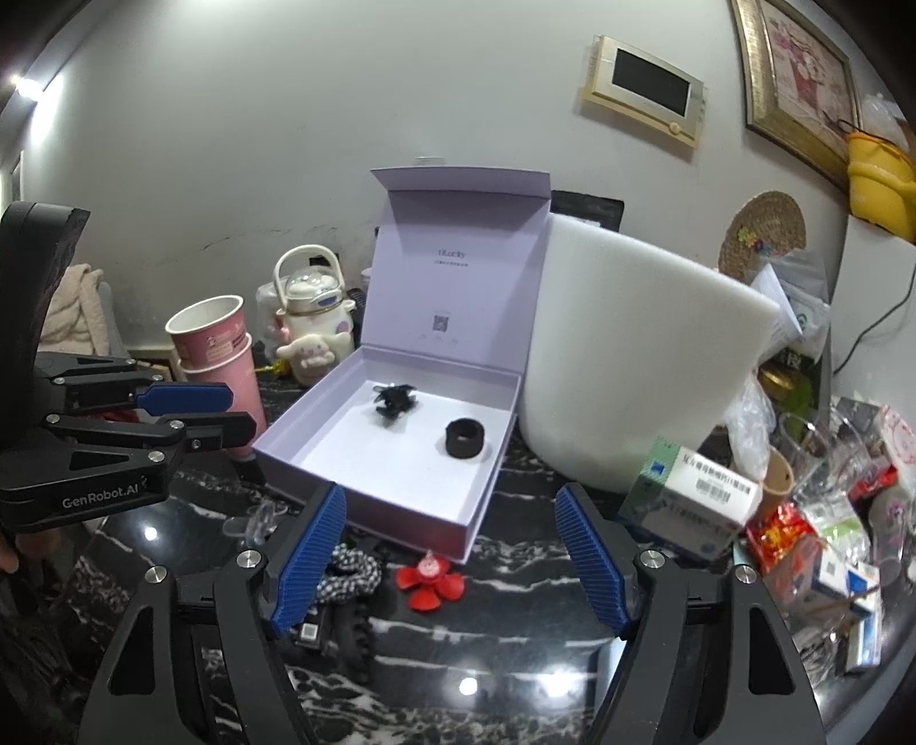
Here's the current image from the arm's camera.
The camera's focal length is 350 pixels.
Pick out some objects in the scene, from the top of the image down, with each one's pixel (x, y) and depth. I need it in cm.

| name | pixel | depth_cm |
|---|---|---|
| lavender gift box | [460, 252] | 41.4 |
| white kettle-shaped bottle | [314, 318] | 41.7 |
| pink paper cup | [209, 332] | 26.2 |
| white foam roll | [634, 342] | 26.0 |
| black plastic part | [397, 400] | 42.4 |
| black ring | [464, 438] | 39.6 |
| green and white box | [693, 505] | 24.0 |
| black and white rope | [351, 573] | 23.0 |

